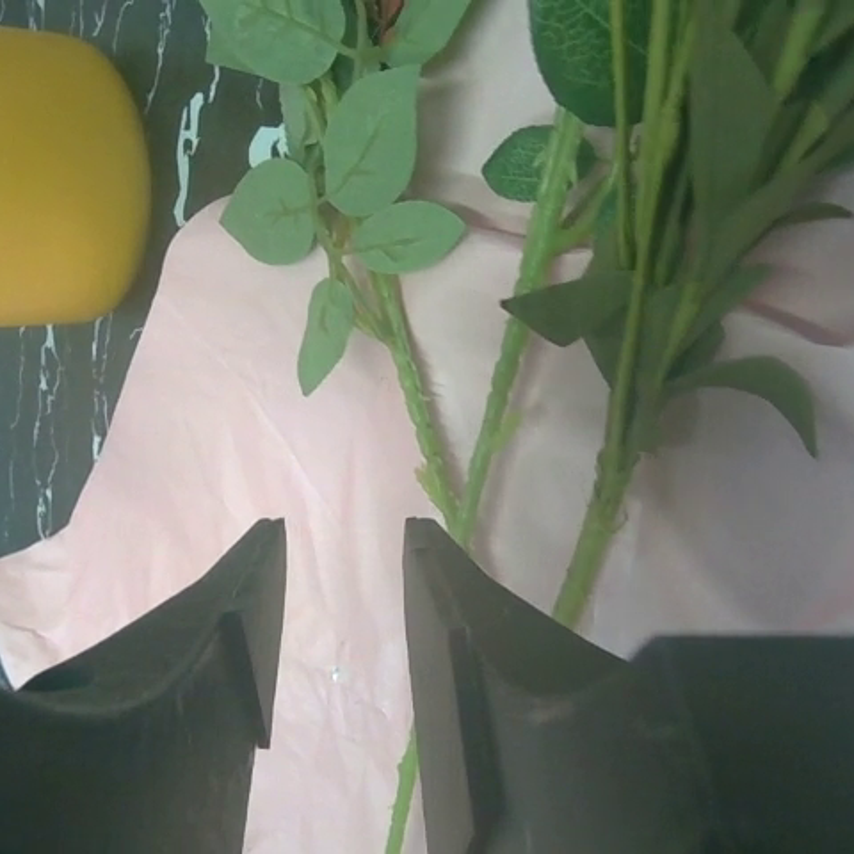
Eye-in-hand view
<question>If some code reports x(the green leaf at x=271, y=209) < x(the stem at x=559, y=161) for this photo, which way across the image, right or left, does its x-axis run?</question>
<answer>Right.</answer>
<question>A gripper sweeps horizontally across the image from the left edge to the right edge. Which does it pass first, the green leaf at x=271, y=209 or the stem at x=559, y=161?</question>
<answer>The green leaf.</answer>
